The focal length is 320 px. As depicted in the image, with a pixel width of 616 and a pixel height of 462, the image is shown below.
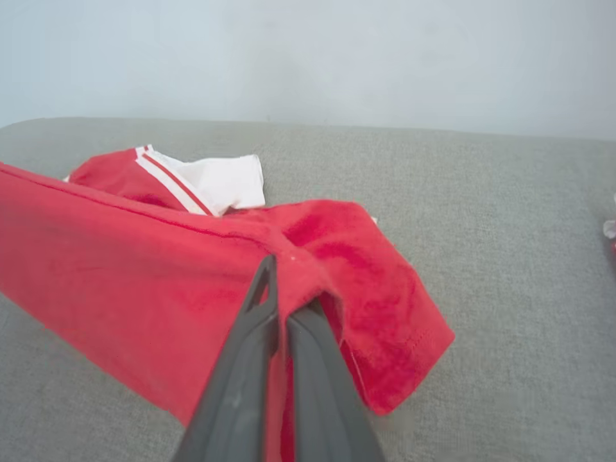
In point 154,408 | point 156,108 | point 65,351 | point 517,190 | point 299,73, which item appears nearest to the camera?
point 154,408

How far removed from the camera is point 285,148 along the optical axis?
0.348 meters

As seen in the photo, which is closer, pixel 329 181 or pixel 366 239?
pixel 366 239

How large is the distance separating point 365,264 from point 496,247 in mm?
114

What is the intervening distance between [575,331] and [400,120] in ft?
1.318

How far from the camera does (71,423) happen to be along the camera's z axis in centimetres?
17.1

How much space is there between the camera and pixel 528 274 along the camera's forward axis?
21.8 cm

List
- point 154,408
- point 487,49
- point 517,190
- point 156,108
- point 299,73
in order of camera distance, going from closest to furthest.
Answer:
point 154,408, point 517,190, point 487,49, point 299,73, point 156,108

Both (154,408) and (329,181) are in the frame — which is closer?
(154,408)

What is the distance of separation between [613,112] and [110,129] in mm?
682

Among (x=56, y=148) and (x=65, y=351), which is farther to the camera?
(x=56, y=148)

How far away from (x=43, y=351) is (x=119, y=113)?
57.0 centimetres

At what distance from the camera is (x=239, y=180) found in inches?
10.09

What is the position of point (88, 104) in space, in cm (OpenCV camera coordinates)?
(-45.3, -26.2, 63.0)

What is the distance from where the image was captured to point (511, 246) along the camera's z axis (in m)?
0.235

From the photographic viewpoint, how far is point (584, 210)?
0.259 metres

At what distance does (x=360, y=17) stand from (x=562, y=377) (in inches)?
18.05

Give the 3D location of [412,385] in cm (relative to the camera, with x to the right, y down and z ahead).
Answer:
(5.3, 7.8, 15.4)

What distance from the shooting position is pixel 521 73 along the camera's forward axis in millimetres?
436

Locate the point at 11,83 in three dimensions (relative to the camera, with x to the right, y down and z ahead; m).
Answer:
(-0.635, -0.319, 0.633)

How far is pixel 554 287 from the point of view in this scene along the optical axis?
0.692 ft

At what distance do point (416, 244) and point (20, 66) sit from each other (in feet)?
2.724

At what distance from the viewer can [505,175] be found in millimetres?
295
